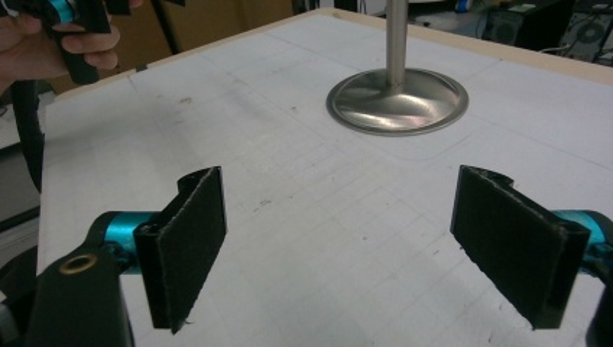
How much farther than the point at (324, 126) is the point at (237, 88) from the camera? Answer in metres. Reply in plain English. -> The gap is 0.098m.
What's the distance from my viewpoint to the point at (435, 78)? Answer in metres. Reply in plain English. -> Approximately 0.341m.
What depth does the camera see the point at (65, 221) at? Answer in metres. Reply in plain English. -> Looks like 0.264m.
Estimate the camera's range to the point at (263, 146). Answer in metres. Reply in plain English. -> Estimated at 0.307m.
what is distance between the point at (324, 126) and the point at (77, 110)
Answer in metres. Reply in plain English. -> Approximately 0.364m.
